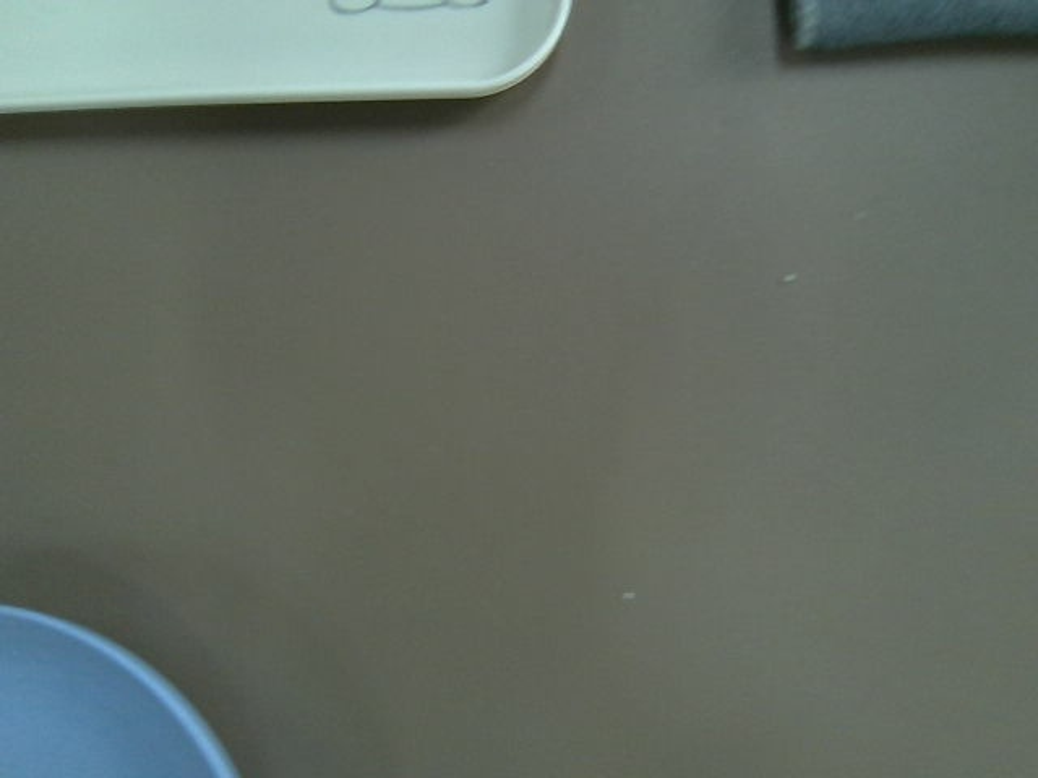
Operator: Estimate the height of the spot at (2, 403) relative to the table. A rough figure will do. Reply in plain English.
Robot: Its height is 0 cm.
